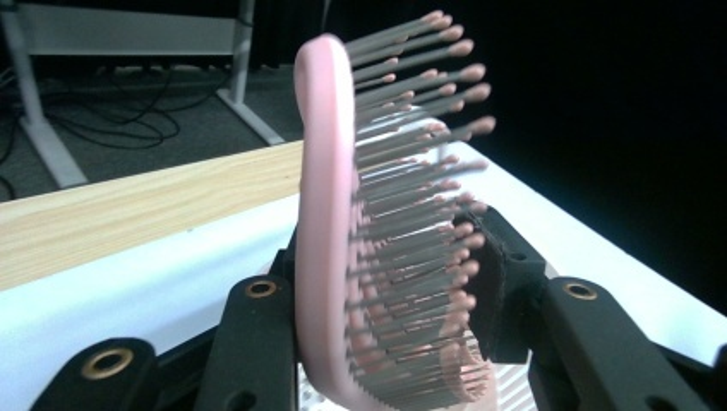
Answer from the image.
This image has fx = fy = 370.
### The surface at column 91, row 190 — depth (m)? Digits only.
0.30

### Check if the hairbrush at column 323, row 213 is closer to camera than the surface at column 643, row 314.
Yes

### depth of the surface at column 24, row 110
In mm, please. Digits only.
1216

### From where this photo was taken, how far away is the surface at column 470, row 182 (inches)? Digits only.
18

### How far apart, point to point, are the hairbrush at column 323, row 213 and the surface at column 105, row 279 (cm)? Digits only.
22

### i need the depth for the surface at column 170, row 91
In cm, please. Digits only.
168

